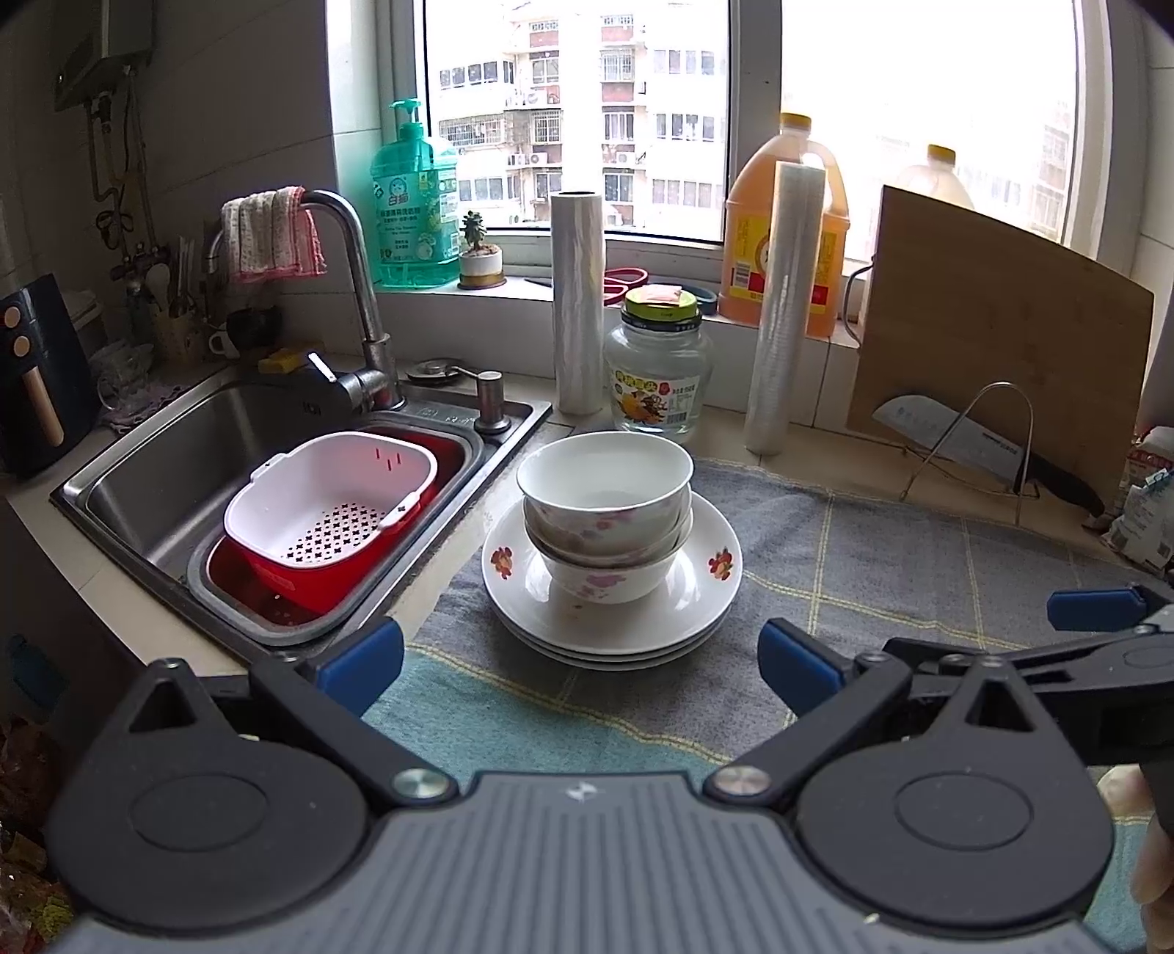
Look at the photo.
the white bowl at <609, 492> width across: 9.8 centimetres.
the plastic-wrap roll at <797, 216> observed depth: 41.4 centimetres.
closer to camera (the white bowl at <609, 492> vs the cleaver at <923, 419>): The white bowl.
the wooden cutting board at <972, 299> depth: 40.7 centimetres.
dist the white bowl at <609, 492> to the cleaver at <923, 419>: 33.4 centimetres.
